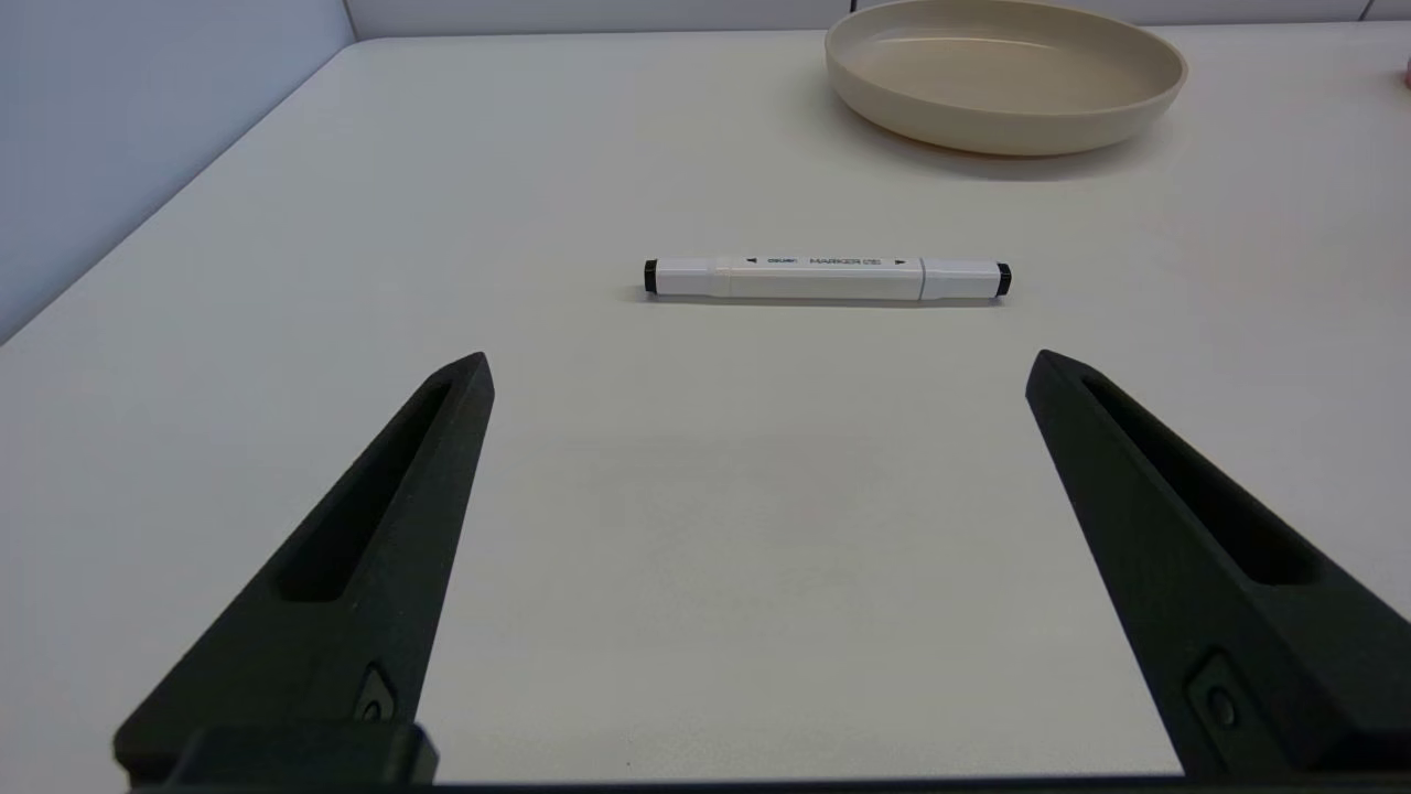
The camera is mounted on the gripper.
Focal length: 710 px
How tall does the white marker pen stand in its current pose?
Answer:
Approximately 0.6 inches
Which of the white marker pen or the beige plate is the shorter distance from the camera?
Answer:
The white marker pen
